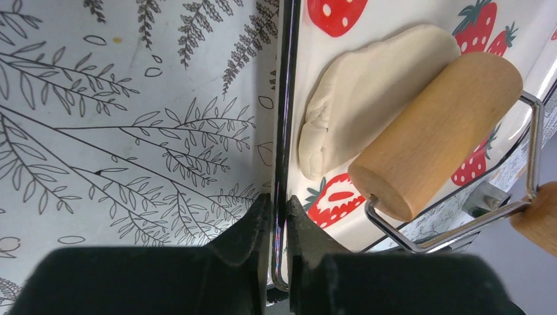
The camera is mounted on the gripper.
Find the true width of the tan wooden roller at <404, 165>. 38 mm
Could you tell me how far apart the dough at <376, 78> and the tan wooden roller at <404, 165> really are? 47 mm
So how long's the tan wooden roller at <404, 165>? 96 mm
